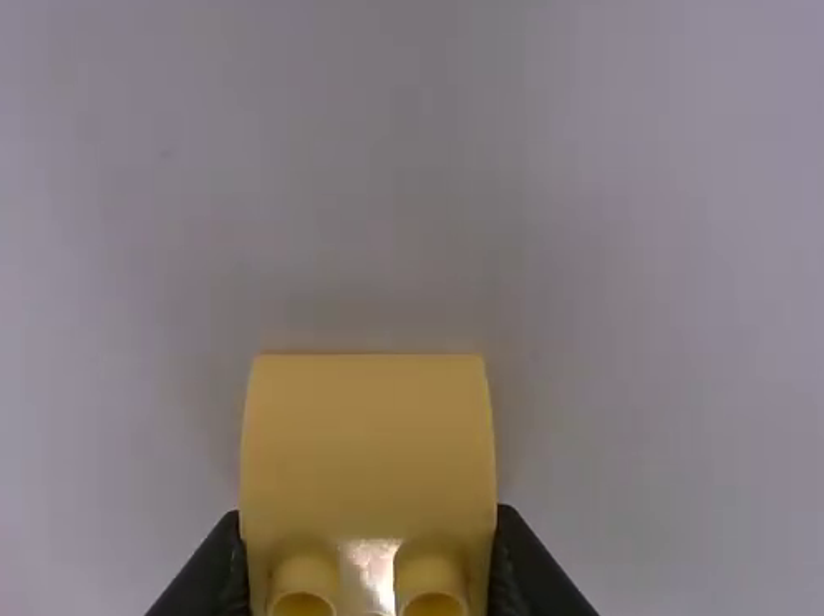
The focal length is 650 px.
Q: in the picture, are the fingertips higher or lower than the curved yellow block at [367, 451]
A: lower
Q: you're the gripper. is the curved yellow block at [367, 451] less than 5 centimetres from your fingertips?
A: yes
